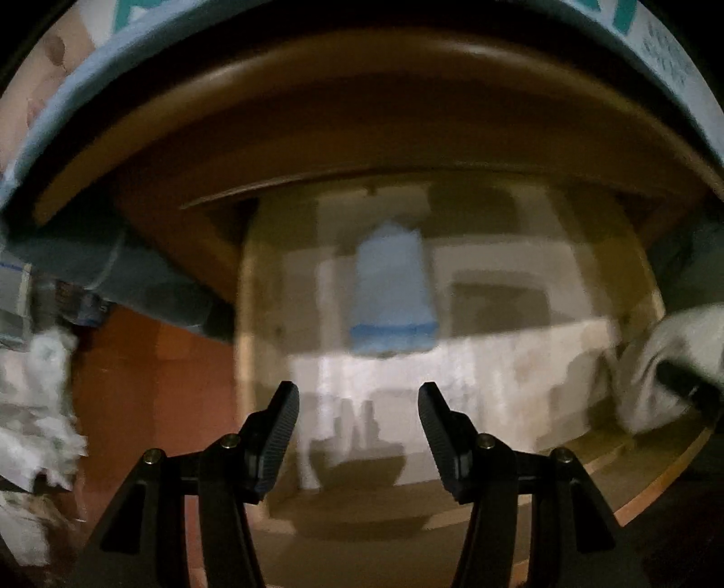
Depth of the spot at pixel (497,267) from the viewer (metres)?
0.240 m.
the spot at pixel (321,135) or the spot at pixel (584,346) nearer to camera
The spot at pixel (321,135).
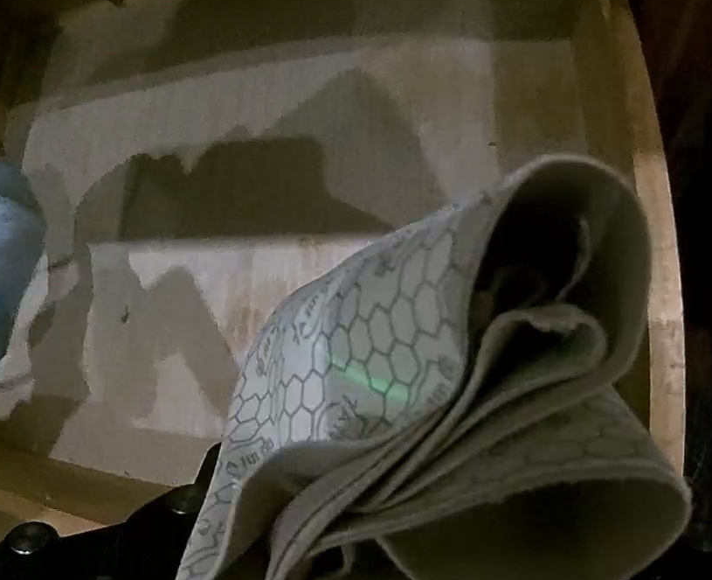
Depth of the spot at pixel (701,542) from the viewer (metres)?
0.066 m.
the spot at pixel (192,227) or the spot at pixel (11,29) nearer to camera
The spot at pixel (192,227).
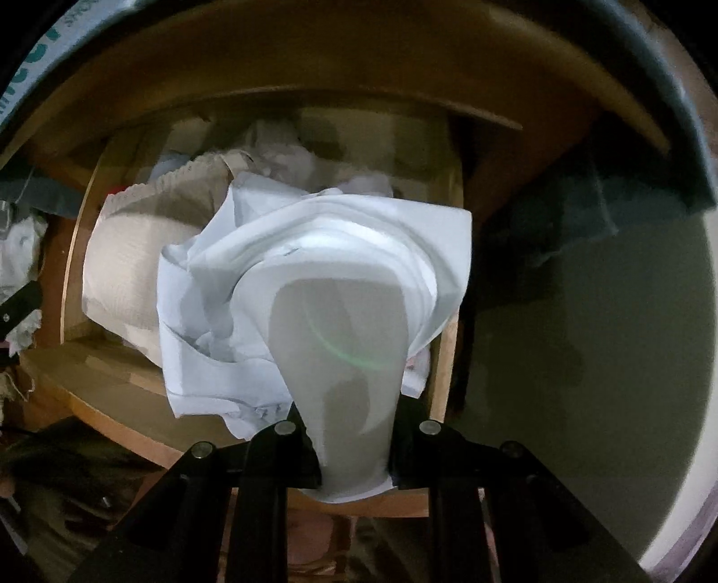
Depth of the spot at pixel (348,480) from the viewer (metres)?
0.073 m.
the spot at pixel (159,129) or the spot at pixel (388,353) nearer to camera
The spot at pixel (388,353).
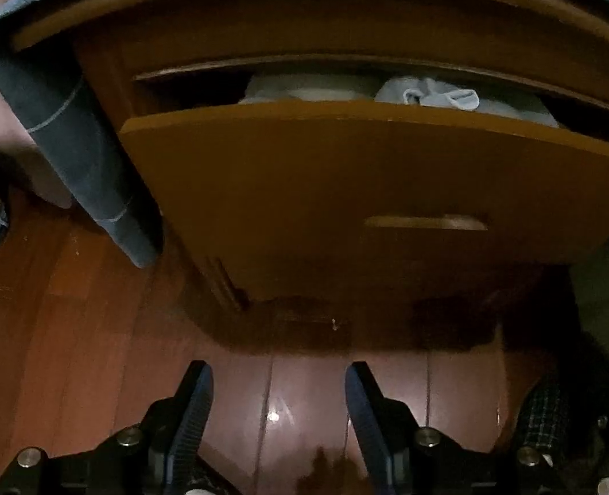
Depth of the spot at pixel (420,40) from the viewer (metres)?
0.175 m.
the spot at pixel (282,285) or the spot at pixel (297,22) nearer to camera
The spot at pixel (297,22).
